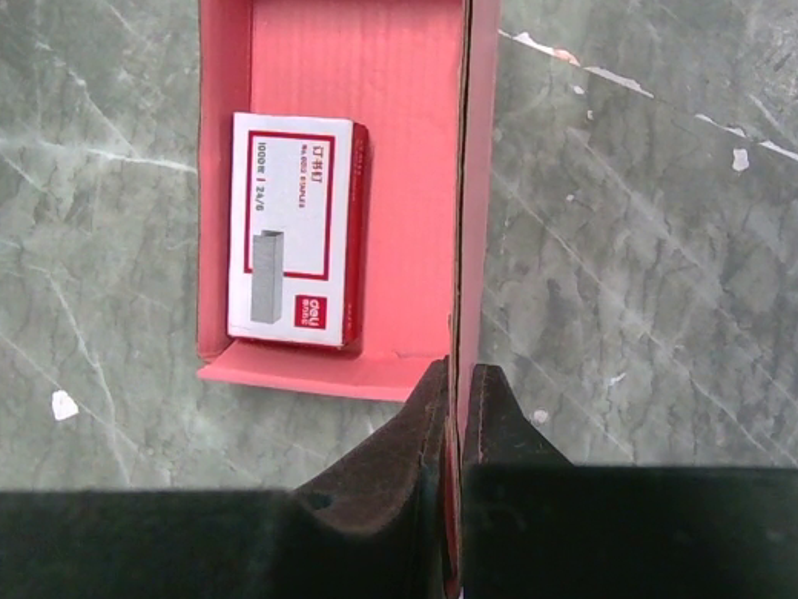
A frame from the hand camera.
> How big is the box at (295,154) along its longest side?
approx. 68 mm
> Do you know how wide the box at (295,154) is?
approx. 39 mm
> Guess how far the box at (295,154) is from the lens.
approx. 198 mm
